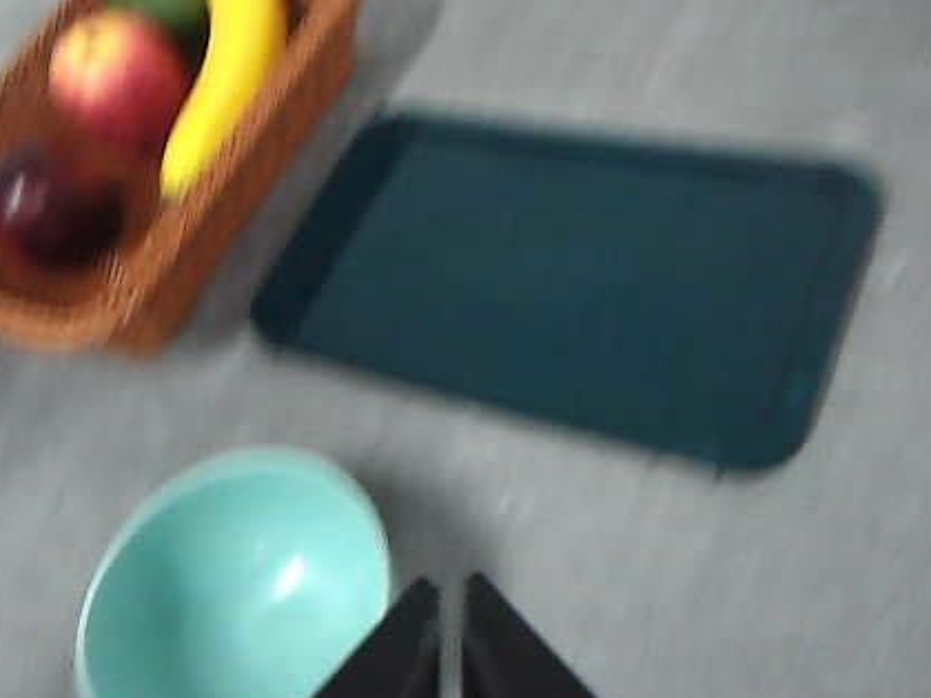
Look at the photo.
From the wrist cam's viewpoint, getting the tool on the teal bowl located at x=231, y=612 means going down.
To grasp the dark flat tray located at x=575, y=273, the jaws have to slide right.
To be in line with the teal bowl, the fingertips should slide 9 cm to the left.
The dark flat tray sits 45 cm from the camera.
The z-distance from the camera to the teal bowl is 41 cm.
